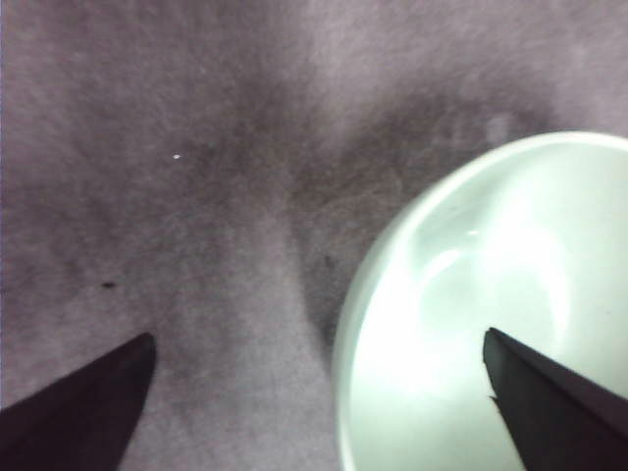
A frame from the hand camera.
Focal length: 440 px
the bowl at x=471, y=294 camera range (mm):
174
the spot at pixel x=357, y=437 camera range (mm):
137
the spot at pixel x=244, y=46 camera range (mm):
153
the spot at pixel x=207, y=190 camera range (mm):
152
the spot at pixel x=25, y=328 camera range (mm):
142
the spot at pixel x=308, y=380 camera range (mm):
162
